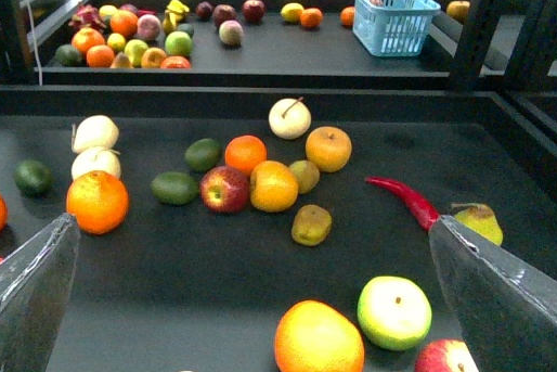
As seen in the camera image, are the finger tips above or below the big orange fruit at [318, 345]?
above

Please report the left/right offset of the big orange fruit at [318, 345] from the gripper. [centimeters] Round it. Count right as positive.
+10

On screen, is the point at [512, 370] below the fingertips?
yes

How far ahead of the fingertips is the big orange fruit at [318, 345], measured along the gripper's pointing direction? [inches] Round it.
8

